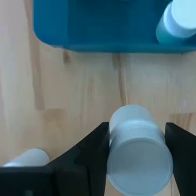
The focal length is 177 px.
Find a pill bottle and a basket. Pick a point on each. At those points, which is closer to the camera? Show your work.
Pill bottle: at (138, 146), depth ≈ 8.9 cm
Basket: at (83, 32), depth ≈ 23.0 cm
Comparison: 8.9 < 23.0
Answer: pill bottle
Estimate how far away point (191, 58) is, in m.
0.229
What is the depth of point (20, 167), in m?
0.036
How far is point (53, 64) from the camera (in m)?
0.234
